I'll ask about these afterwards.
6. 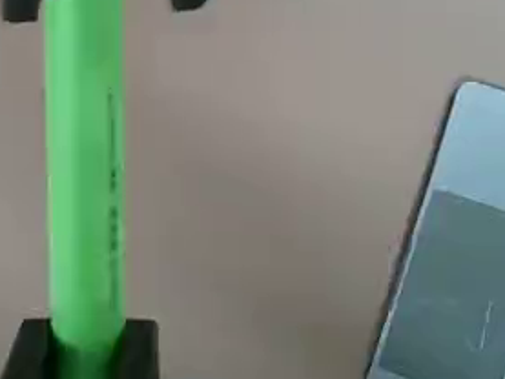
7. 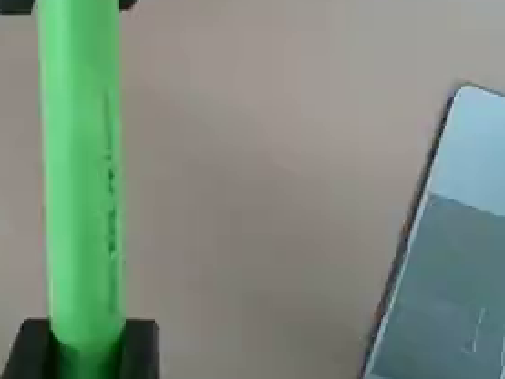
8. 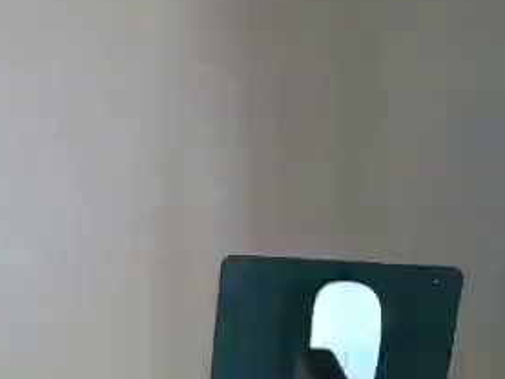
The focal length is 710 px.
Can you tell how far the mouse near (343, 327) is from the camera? Approx. 63.2 cm
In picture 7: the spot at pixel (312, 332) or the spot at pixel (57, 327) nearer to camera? The spot at pixel (57, 327)
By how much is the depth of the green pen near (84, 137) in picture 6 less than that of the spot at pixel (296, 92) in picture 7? 41.1 cm
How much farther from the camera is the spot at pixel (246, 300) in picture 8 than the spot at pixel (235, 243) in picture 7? 8.5 cm
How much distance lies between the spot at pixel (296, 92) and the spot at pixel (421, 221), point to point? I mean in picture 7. Approx. 13.1 cm
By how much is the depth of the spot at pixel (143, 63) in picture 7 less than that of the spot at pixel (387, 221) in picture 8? 9.3 cm
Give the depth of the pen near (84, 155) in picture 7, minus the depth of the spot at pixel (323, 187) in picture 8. -47.4 cm
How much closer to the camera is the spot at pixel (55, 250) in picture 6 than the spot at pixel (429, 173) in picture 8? 48.0 cm
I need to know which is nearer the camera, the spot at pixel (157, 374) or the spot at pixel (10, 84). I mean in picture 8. The spot at pixel (10, 84)
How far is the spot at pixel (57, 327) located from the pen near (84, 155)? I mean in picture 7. Approx. 3.6 cm
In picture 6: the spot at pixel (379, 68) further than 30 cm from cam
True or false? True
